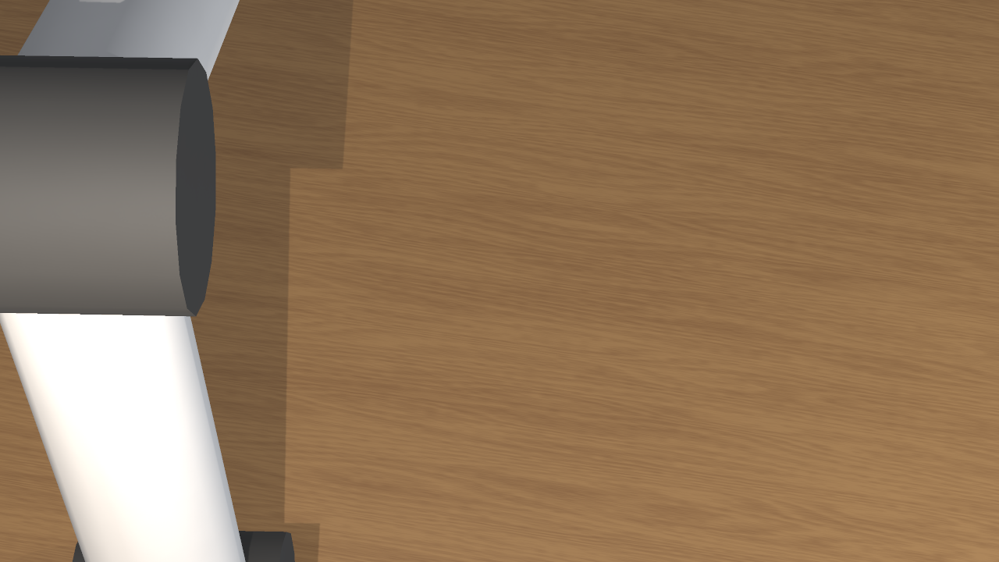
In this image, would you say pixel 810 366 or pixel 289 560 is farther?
pixel 810 366

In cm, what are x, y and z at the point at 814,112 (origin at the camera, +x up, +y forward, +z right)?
(10.8, 142.5, 20.2)

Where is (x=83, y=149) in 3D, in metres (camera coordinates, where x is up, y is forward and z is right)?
(0.047, 0.796, -0.149)

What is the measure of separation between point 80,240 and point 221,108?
0.639 m

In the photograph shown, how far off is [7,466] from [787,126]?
53.2 centimetres

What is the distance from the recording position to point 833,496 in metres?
1.328

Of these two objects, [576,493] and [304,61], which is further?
[304,61]

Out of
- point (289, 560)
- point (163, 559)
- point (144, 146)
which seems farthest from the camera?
point (289, 560)

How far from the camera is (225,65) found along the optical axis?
4.734 ft

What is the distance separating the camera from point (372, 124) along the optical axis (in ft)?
4.677

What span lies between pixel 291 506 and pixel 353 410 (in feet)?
0.231

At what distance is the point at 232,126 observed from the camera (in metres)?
1.426

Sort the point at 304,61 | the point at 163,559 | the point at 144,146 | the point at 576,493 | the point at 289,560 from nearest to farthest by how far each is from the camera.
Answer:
the point at 144,146 → the point at 163,559 → the point at 289,560 → the point at 576,493 → the point at 304,61

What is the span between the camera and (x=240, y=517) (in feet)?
4.358

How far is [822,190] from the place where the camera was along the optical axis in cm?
140.4

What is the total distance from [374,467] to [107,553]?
335 millimetres

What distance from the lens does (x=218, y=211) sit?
140.4 cm

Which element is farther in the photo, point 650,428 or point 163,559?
point 650,428

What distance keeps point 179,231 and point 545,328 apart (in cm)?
58.6

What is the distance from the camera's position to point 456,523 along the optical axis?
4.348 ft

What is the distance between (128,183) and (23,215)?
40 millimetres

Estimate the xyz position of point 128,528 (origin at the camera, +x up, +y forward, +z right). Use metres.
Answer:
(-0.111, 0.995, -0.166)

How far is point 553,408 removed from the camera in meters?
1.352
